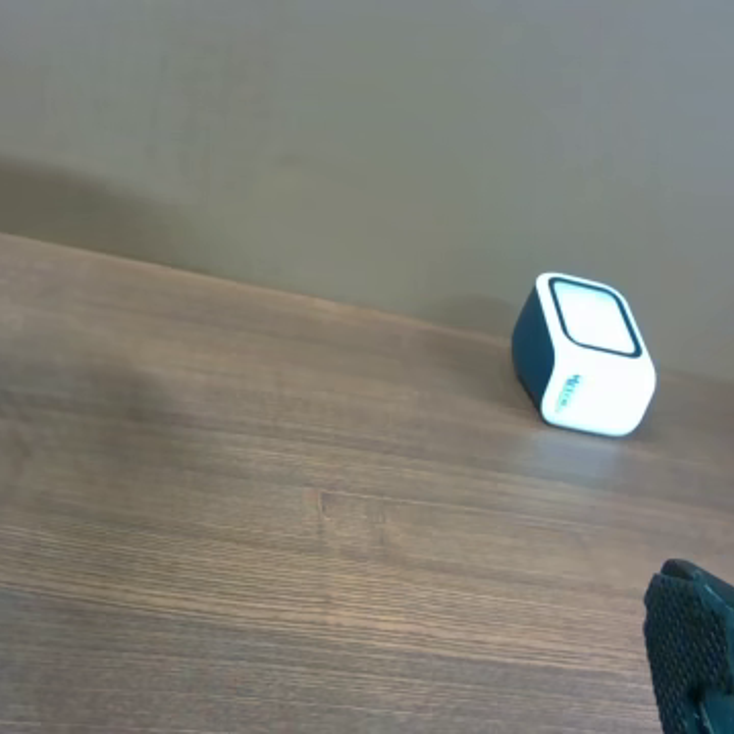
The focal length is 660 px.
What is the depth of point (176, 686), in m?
0.265
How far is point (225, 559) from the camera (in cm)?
32.9
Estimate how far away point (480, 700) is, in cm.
29.4
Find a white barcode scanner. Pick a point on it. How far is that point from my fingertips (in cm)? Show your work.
Where the fingertips would meet: pixel (296, 603), depth ~ 9.5 cm
White barcode scanner: pixel (584, 368), depth ~ 50.7 cm
Forward = object depth - fingertip depth = 50.7 - 9.5 = 41.2 cm
Right of the fingertips ~ 21.6 cm
Down from the fingertips ~ -3.4 cm
Total distance = sqrt(forward**2 + right**2 + down**2) = sqrt(41.2**2 + 21.6**2 + (-3.4)**2) = 46.6 cm
